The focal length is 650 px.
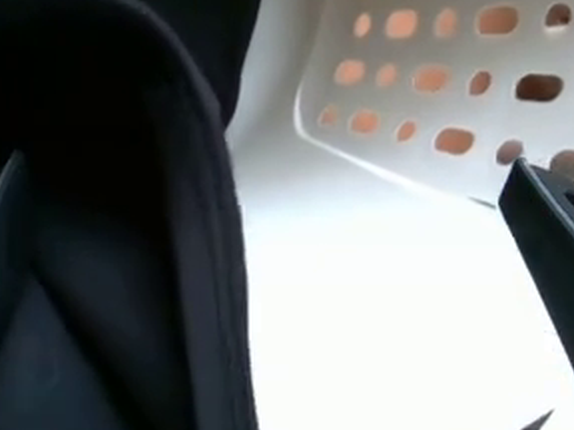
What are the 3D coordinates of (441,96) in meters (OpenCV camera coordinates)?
(0.088, -0.068, 0.379)

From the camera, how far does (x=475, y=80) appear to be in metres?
0.362

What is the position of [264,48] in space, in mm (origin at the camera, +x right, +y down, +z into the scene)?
(-17, -120, 466)

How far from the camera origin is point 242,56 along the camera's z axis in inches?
18.18

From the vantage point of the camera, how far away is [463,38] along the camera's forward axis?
1.208ft

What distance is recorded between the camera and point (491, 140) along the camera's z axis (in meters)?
0.348

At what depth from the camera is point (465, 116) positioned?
0.364 meters

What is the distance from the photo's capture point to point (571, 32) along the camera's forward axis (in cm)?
31.7

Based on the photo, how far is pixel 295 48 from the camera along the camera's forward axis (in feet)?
1.522

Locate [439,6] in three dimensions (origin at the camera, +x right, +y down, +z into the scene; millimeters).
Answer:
(87, -120, 381)

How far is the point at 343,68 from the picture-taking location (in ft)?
1.445

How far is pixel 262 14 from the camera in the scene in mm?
462
